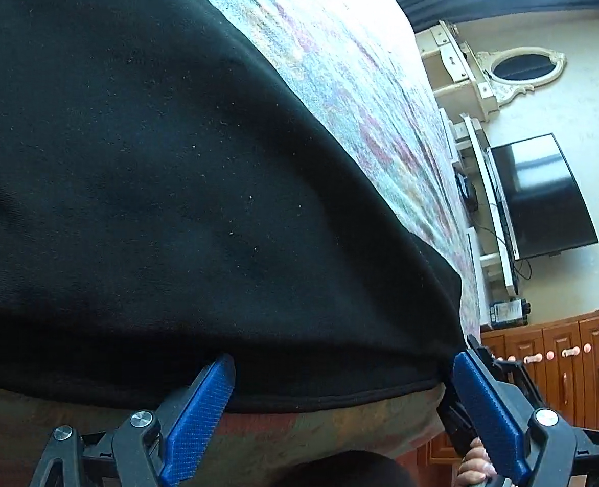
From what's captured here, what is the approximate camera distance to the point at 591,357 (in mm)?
812

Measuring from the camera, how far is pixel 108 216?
86 mm

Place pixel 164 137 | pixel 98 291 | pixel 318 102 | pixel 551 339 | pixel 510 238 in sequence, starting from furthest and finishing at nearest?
1. pixel 510 238
2. pixel 551 339
3. pixel 318 102
4. pixel 164 137
5. pixel 98 291

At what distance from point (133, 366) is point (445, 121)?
2.150 metres

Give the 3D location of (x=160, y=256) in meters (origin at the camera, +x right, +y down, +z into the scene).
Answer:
(-0.047, 0.003, 0.097)

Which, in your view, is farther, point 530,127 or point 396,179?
point 530,127

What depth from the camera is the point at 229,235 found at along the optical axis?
0.399 ft

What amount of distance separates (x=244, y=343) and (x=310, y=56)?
10.67 inches

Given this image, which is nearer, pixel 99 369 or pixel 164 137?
pixel 99 369

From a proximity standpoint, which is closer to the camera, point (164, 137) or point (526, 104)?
point (164, 137)

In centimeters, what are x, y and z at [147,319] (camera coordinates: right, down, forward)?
(-4.9, 2.2, 8.8)

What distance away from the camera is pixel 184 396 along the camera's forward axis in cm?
8.2

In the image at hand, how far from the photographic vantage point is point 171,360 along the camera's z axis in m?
0.100

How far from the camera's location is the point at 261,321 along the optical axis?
12.1cm

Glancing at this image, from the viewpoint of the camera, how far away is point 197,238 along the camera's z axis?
110 millimetres

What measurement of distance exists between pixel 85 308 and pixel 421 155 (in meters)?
0.534

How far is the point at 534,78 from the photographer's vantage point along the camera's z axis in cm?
182.5

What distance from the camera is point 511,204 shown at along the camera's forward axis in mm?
1482

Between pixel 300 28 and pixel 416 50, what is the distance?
3.545 feet

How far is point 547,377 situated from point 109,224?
1.499 m

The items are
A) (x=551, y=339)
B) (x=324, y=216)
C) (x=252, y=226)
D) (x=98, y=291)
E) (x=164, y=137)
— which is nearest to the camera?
(x=98, y=291)

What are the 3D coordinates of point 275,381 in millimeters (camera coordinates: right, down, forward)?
(-12, 63, 134)

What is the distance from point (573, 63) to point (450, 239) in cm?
285.5
